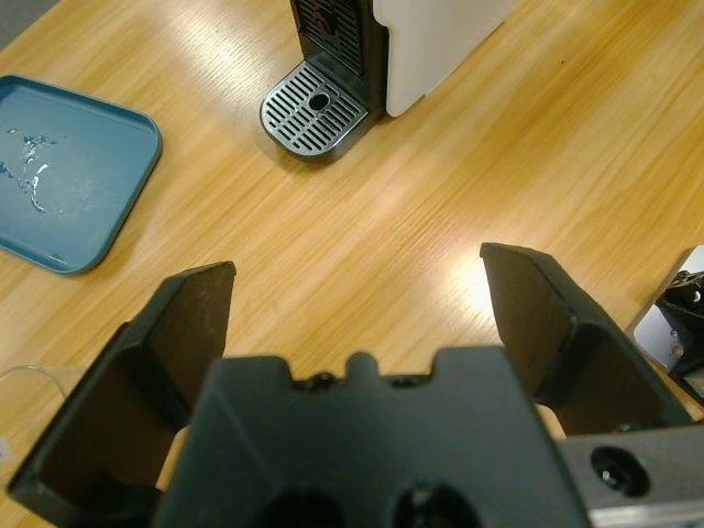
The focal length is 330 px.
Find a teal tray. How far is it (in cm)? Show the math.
Position in the image: (61, 169)
Endpoints: (34, 262), (86, 95)
Size in pixels = sqrt((86 - 34)**2 + (262 - 95)**2) = 175 px
Actual size ~ 17.6 cm
Distance = focal length * actual size / size in pixels = 330 * 17.6 / 175 = 33.2 cm
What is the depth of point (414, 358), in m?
0.27
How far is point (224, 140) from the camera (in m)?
0.32
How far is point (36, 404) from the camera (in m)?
0.28
